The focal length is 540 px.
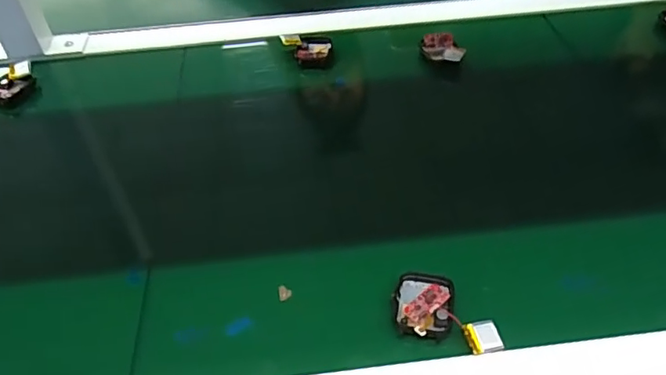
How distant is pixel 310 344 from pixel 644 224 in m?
0.29

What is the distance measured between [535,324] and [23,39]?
58.5cm

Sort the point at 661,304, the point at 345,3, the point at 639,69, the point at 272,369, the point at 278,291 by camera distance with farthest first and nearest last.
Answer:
the point at 639,69 > the point at 345,3 > the point at 661,304 > the point at 278,291 > the point at 272,369

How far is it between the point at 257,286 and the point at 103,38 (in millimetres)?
399

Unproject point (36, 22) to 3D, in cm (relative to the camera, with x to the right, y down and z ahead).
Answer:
(-31.8, -17.7, 57.3)

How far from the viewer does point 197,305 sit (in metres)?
0.36

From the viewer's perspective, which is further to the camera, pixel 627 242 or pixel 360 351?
pixel 627 242

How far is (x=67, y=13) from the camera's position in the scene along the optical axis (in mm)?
634

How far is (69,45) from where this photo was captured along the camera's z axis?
1.958 feet

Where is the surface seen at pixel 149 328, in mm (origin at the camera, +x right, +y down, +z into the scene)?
(-119, 91, 347)

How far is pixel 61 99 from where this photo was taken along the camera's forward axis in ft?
2.00

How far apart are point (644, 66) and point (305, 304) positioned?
1050 mm

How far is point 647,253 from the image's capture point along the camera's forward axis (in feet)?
1.39

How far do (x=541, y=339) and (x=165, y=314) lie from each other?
32.4cm

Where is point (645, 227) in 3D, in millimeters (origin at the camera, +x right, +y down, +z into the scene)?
(250, 32, 428)

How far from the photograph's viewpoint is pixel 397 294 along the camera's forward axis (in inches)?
13.82

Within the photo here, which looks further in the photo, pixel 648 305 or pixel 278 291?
pixel 648 305

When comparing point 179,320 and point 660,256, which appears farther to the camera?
point 660,256

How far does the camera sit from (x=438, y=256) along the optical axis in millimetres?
520

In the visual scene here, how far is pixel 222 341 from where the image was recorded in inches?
13.39

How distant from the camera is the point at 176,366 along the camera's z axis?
0.33 meters

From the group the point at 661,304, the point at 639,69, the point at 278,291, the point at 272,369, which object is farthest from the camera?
the point at 639,69

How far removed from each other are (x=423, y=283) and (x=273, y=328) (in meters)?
0.10
